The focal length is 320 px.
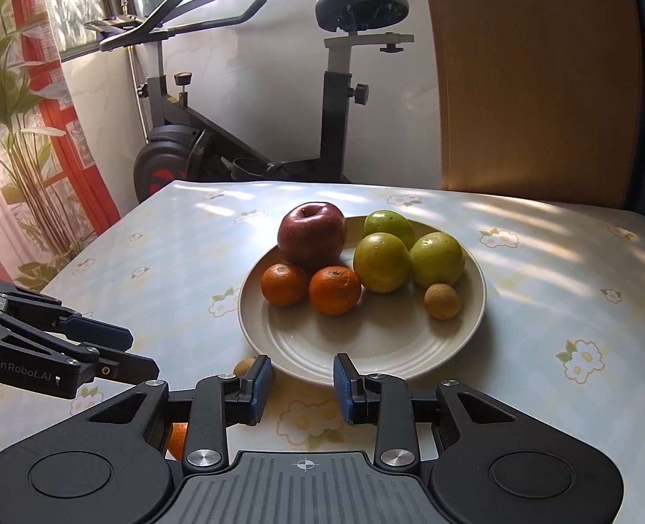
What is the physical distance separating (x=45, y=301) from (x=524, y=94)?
0.549 m

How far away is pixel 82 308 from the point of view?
330 mm

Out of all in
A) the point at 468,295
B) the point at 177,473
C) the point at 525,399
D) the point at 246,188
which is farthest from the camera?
the point at 246,188

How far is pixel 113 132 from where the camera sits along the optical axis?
1069mm

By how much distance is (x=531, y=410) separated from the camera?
0.550ft

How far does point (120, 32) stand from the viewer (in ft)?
2.168

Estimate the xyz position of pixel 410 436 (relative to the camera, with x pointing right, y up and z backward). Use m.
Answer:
(0.020, -0.038, -0.064)

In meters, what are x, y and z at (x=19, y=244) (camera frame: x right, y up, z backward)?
(-0.734, 0.060, -0.548)

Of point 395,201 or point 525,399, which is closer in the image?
point 525,399

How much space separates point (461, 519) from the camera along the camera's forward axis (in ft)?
0.122

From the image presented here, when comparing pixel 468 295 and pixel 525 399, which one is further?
pixel 468 295

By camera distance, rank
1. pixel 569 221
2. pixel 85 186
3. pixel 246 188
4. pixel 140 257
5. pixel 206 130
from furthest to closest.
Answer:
pixel 206 130, pixel 85 186, pixel 246 188, pixel 140 257, pixel 569 221

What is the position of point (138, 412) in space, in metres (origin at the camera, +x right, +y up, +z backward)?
(-0.044, -0.036, -0.065)

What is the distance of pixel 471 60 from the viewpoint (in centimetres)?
33.2

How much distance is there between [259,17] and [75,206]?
833mm

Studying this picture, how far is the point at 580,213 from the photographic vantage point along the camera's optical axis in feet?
1.112

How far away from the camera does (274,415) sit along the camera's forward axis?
201 millimetres

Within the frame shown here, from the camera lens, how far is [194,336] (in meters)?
0.271

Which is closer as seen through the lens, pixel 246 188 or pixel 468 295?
pixel 468 295

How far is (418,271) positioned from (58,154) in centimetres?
89.5

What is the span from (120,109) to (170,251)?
1.120 metres

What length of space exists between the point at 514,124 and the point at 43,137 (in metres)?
0.992

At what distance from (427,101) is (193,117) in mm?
718
